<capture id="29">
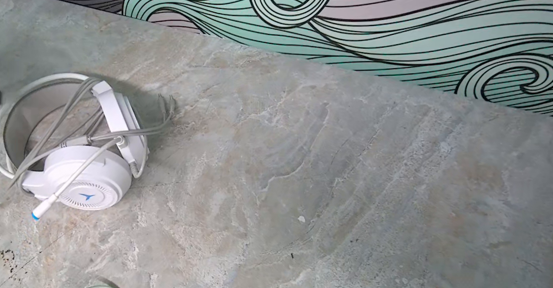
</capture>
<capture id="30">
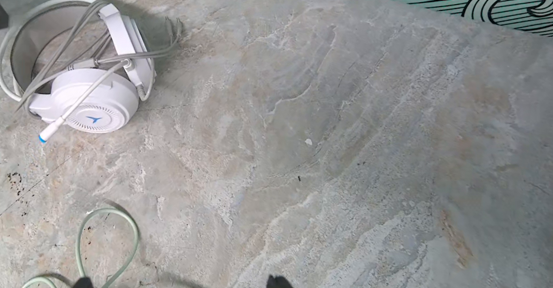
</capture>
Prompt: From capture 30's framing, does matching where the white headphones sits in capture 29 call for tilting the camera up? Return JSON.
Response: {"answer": "yes"}

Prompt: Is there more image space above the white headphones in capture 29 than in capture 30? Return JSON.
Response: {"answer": "yes"}

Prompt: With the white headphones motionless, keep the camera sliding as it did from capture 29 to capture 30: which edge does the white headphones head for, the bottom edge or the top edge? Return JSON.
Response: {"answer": "the top edge"}

